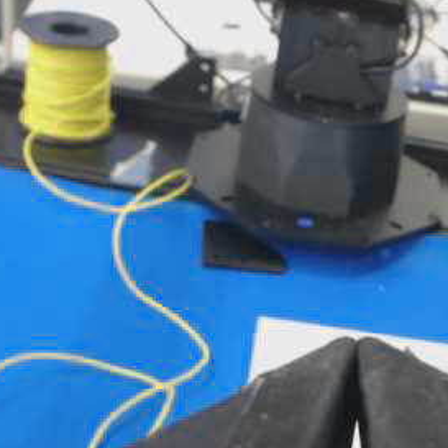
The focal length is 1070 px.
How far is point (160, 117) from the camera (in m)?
0.920
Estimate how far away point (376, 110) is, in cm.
72.4
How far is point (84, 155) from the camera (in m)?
0.838
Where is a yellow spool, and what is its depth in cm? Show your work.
Pixel: (69, 77)
Edges: (67, 142), (70, 14)
Apparent size = sqrt((70 - 67)^2 + (142 - 14)^2) = 128 px
Real size ≈ 10.3 cm
Distance from the camera = focal length * real size / apparent size = 1070 * 10.3 / 128 = 86.1 cm
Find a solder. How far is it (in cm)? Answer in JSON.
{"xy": [150, 301], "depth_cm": 67.0}
